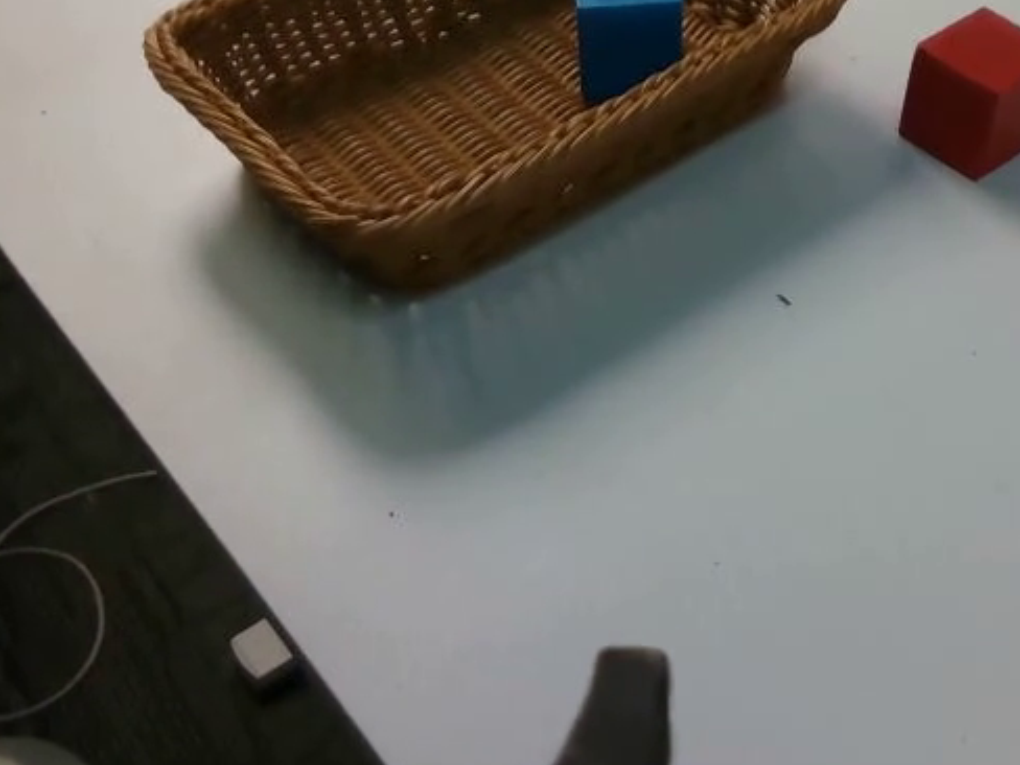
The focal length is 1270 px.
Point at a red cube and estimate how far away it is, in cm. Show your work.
Position in the image: (981, 88)
Edges: (941, 159), (1015, 26)
Span in pixels = √((1015 - 941)² + (159 - 26)²) = 152 px
Real span ≈ 6.8 cm
Depth = focal length · real span / span in pixels = 1270 · 6.8 / 152 = 56.8 cm
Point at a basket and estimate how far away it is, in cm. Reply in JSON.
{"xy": [383, 74], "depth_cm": 65.2}
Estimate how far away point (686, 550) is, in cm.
46.4
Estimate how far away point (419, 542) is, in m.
0.468
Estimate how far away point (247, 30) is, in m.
0.604
